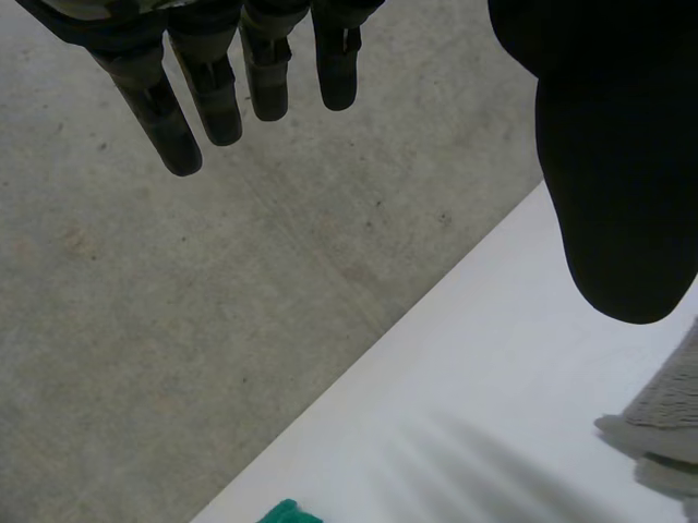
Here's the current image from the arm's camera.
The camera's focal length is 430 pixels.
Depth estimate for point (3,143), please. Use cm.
about 57.6 cm
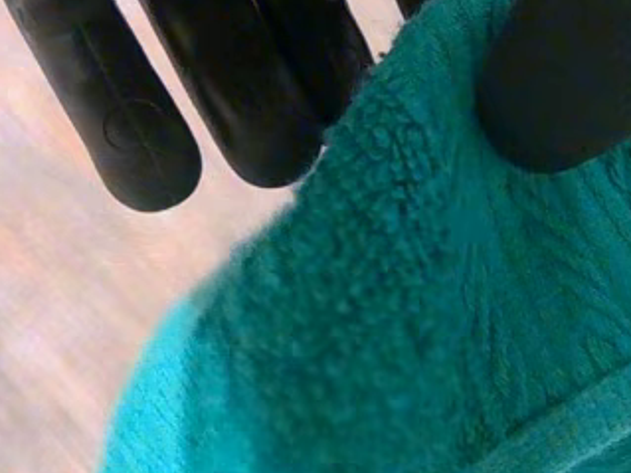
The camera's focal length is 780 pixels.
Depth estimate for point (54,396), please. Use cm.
about 61.4 cm
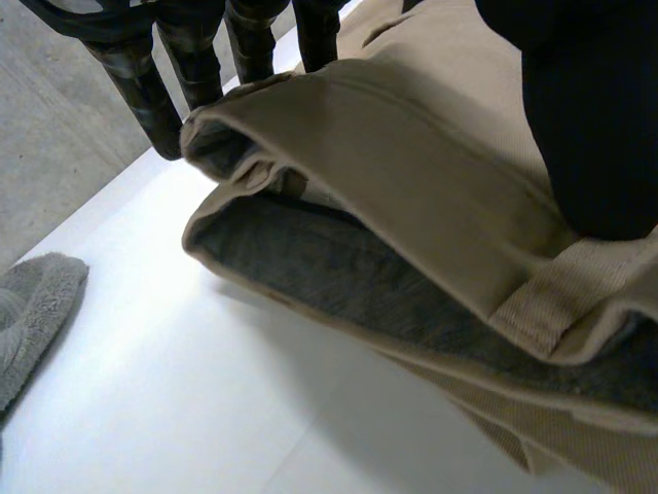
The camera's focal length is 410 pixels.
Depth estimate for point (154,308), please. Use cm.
about 23.1 cm
